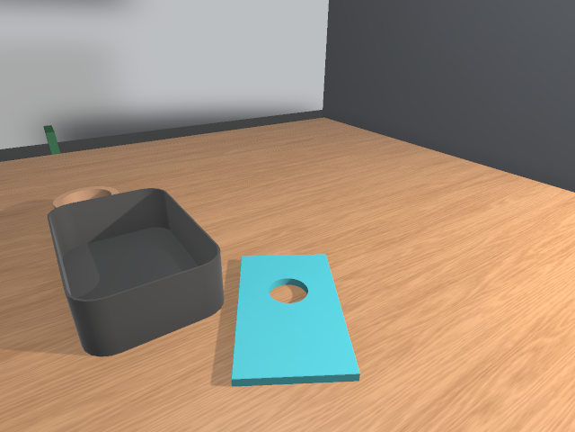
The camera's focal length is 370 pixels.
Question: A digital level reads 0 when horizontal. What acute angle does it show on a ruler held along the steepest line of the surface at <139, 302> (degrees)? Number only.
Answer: 90

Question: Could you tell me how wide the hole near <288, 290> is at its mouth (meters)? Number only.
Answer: 0.051

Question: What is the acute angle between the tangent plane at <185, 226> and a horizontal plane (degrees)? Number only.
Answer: 90

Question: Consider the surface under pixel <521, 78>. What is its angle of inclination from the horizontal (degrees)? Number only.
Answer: 90

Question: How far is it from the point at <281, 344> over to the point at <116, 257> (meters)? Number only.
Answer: 0.302

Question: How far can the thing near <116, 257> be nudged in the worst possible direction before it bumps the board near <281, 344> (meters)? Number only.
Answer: 0.018

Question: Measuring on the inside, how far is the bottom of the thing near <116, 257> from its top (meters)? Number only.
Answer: 0.071

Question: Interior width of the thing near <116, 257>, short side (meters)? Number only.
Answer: 0.161

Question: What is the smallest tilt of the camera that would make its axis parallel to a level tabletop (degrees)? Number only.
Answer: 27

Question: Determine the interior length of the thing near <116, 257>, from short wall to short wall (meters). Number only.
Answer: 0.254

